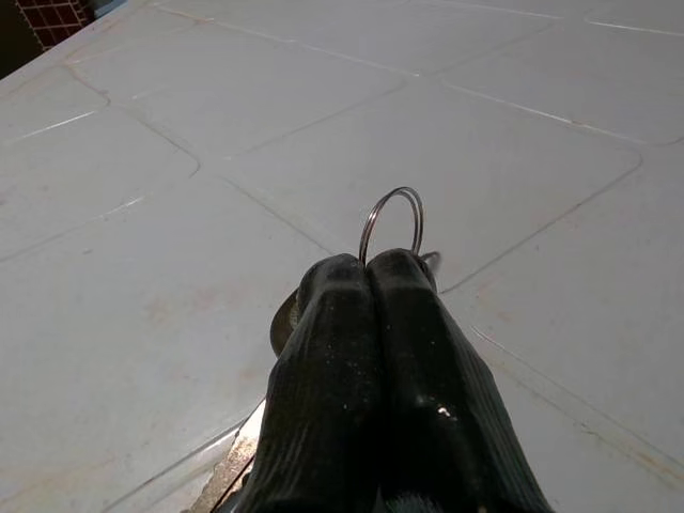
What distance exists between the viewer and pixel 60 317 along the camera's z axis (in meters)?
0.13

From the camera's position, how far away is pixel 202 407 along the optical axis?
0.331ft

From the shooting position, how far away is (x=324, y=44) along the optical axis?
0.27 metres

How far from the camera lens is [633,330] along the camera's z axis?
0.10 metres

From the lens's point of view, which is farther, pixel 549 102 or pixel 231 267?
pixel 549 102

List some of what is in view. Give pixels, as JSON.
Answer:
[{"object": "thin metal ring", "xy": [392, 219]}]

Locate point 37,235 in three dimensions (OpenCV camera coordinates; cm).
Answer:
(-11.3, -0.7, 16.0)

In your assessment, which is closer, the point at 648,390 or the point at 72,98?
the point at 648,390

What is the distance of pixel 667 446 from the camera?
84mm

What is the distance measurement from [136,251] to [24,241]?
0.05 meters

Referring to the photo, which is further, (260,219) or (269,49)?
(269,49)

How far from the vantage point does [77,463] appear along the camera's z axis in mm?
96

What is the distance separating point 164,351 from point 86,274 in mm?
49

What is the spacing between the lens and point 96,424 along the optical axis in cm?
10.2

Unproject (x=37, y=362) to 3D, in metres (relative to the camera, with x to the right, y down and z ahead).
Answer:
(-0.082, 0.030, 0.117)

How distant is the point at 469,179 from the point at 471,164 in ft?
0.03

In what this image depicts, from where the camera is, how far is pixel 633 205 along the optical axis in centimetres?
13.3
